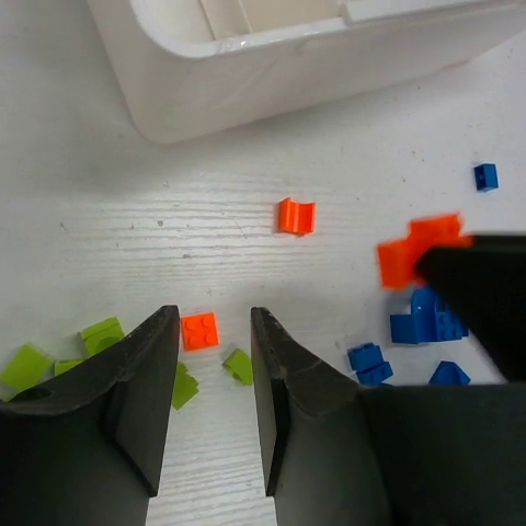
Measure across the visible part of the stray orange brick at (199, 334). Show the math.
True size ≈ 1.6 cm
Edge pixels: (196, 314), (202, 348)
Size in pixels = √((202 − 196)² + (348 − 314)²) = 35 px
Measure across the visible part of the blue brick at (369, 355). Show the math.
True size ≈ 1.8 cm
Edge pixels: (349, 362), (381, 352)
Size in pixels = √((381 − 349)² + (362 − 352)²) = 34 px
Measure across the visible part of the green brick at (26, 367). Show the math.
True size ≈ 1.7 cm
Edge pixels: (12, 387), (40, 351)
Size in pixels = √((40 − 12)² + (387 − 351)²) = 46 px
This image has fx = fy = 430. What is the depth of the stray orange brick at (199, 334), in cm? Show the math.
Distance = focal length × true size ÷ size in pixels = 430 × 1.6 ÷ 35 = 19.7 cm
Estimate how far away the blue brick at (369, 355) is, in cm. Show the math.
Distance = focal length × true size ÷ size in pixels = 430 × 1.8 ÷ 34 = 22.8 cm
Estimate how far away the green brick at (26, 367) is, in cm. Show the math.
Distance = focal length × true size ÷ size in pixels = 430 × 1.7 ÷ 46 = 15.9 cm
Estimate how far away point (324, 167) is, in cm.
23.8
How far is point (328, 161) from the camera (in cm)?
23.9
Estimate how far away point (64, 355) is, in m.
0.18
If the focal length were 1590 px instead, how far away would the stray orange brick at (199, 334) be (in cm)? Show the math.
Distance = focal length × true size ÷ size in pixels = 1590 × 1.6 ÷ 35 = 72.7 cm
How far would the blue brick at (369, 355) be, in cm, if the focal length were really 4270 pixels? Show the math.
Distance = focal length × true size ÷ size in pixels = 4270 × 1.8 ÷ 34 = 226.1 cm
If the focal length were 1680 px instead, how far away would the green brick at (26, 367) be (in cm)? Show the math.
Distance = focal length × true size ÷ size in pixels = 1680 × 1.7 ÷ 46 = 62.1 cm
